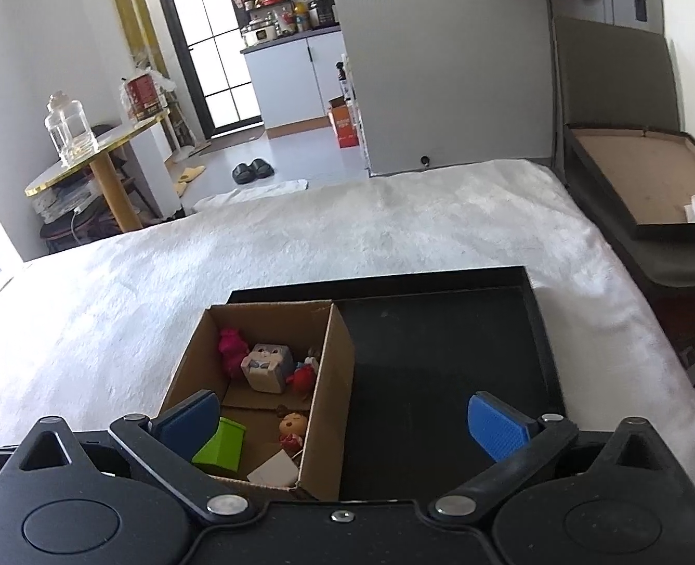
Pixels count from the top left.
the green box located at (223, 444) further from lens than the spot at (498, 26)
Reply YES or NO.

NO

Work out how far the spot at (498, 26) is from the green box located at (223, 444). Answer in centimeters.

166.4 cm

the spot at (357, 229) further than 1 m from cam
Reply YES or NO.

NO

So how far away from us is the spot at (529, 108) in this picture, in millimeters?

1447 mm

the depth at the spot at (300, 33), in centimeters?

218.9 cm

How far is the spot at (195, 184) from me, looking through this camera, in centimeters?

230.3 cm

